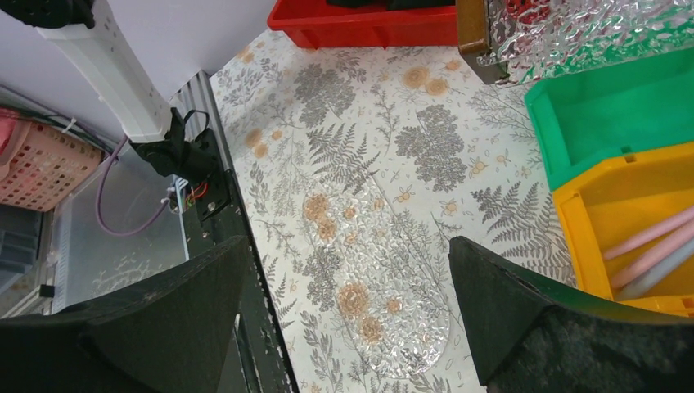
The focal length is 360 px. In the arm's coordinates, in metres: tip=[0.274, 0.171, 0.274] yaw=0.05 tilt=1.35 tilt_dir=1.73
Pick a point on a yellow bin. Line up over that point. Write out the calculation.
Yellow bin: pixel (634, 190)
Spot straight below the gripper: (467, 318)
Error right in the image ≈ 0.168 m
Error up in the image ≈ 0.097 m
Image right, in the arm's axes = (cos(yaw), sin(yaw)) = (cos(0.05), sin(0.05)) = (0.999, 0.050)
Image up, in the arm's axes = (-sin(yaw), cos(yaw)) = (-0.050, 0.999)
Move = error right × image right + error up × image up = 0.168 × (0.999, 0.050) + 0.097 × (-0.050, 0.999) = (0.163, 0.105) m
New position = tip + move = (0.274, 0.171) + (0.163, 0.105) = (0.437, 0.276) m
Length of the move = √(0.163² + 0.105²) = 0.194 m
Lined up before moving (within 0.02 m)? 0.194 ≥ 0.02, so no
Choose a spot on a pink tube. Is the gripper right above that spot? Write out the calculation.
Pink tube: pixel (659, 228)
Spot straight below the gripper: (467, 318)
Error right in the image ≈ 0.171 m
Error up in the image ≈ 0.056 m
Image right, in the arm's axes = (cos(yaw), sin(yaw)) = (cos(0.05), sin(0.05)) = (0.999, 0.050)
Image up, in the arm's axes = (-sin(yaw), cos(yaw)) = (-0.050, 0.999)
Move = error right × image right + error up × image up = 0.171 × (0.999, 0.050) + 0.056 × (-0.050, 0.999) = (0.168, 0.064) m
New position = tip + move = (0.274, 0.171) + (0.168, 0.064) = (0.442, 0.235) m
Length of the move = √(0.168² + 0.064²) = 0.180 m
Lined up (within 0.02 m)? 0.180 ≥ 0.02, so no
